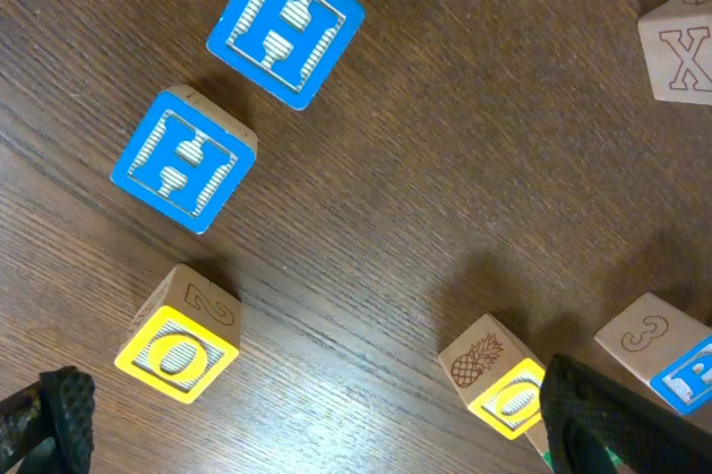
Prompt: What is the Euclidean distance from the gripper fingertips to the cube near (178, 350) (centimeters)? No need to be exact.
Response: 6 cm

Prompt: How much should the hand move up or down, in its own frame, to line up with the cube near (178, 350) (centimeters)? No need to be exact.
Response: down: 2 cm

